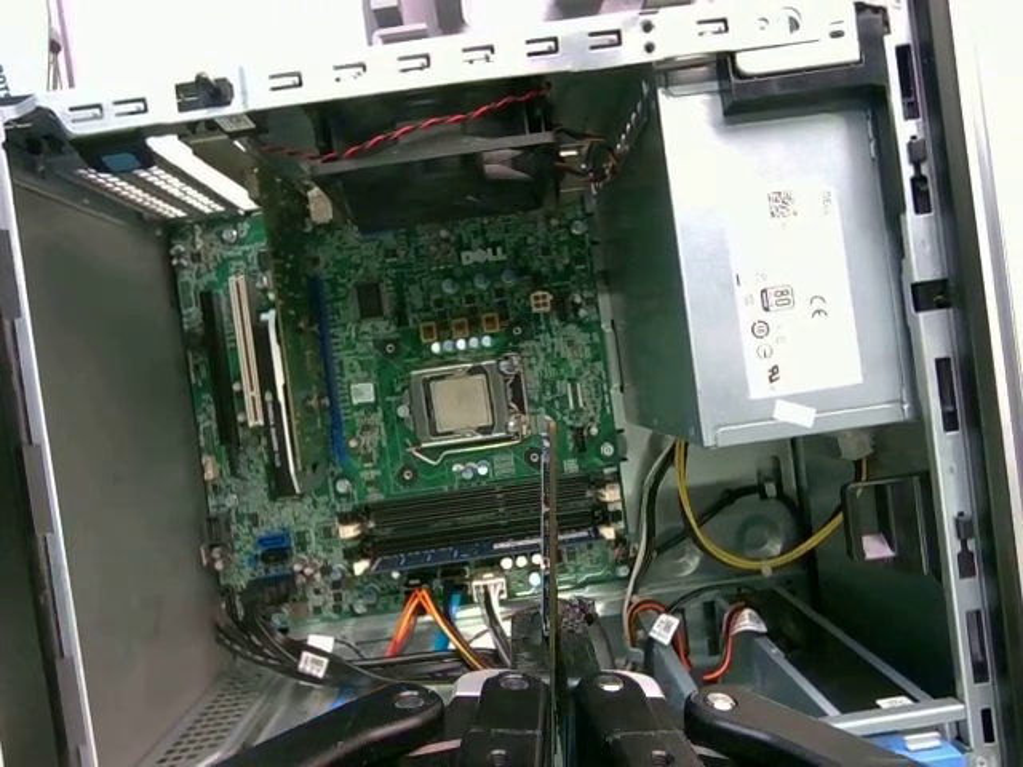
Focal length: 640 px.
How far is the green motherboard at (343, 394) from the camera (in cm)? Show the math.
Actual size ≈ 24.2 cm
Edge pixels: (195, 412), (606, 363)
Size in the image = √((606 − 195)² + (412 − 363)²) = 414 px
Distance = focal length × actual size ÷ size in the image = 640 × 24.2 ÷ 414 = 37.4 cm
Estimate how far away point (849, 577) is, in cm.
32.3
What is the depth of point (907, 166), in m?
0.22
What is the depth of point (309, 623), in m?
0.37
